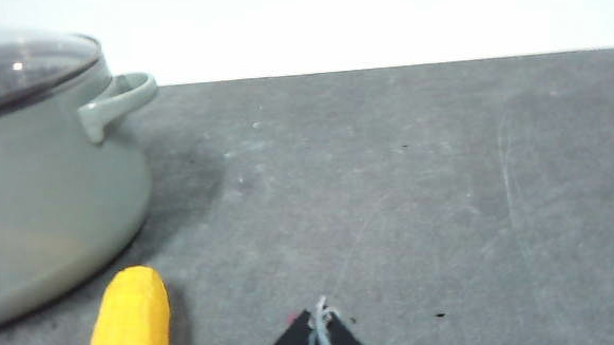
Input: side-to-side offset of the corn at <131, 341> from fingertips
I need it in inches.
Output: Left 3.8 inches
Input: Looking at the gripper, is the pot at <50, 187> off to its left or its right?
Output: Left
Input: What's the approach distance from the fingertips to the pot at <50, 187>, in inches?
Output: 6.4 inches
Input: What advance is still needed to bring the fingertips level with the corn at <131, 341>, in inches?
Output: 3.6 inches
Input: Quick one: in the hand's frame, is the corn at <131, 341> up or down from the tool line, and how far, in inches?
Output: Down 2.8 inches
